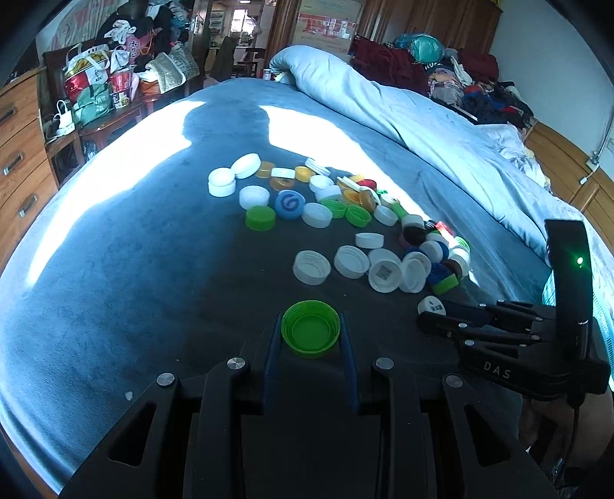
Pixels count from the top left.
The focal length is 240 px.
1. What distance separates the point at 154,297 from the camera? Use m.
Roughly 0.149 m from the viewpoint.
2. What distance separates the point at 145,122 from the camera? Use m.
Roughly 0.359 m from the viewpoint.
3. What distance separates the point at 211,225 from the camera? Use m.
Roughly 0.212 m from the viewpoint.
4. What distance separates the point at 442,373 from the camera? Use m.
Roughly 0.156 m from the viewpoint.
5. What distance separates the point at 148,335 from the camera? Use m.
Roughly 0.129 m from the viewpoint.
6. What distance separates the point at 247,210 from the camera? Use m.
Roughly 0.235 m from the viewpoint.
